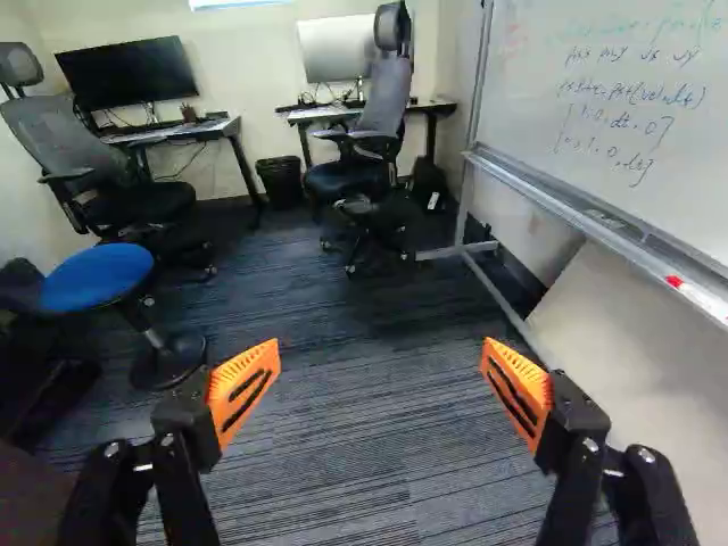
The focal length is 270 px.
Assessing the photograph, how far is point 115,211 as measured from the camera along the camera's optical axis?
1.406 meters

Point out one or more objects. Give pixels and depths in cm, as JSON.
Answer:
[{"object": "striped dark carpet", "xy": [377, 420], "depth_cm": 101.1}, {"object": "round blue stool", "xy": [98, 278], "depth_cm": 88.5}, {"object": "waste bin", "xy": [280, 180], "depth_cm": 233.3}]

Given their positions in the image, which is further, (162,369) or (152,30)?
(152,30)

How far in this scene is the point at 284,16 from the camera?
6.068 ft

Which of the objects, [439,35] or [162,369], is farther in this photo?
[439,35]

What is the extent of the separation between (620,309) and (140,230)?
2124mm

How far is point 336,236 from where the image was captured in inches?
81.53

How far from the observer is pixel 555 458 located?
107mm

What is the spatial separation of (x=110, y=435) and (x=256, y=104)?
7.619ft

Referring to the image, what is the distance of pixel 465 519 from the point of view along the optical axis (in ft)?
2.566

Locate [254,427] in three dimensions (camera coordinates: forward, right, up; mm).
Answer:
(1016, -452, -542)

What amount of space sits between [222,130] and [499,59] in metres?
1.697

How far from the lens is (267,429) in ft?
3.304

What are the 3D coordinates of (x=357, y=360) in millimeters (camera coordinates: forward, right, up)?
(1218, -74, -344)

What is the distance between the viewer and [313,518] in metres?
0.803

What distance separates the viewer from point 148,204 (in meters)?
1.476

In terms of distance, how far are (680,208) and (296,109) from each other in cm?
237.3

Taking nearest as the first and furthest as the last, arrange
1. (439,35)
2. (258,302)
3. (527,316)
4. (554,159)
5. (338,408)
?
(554,159) < (338,408) < (527,316) < (258,302) < (439,35)
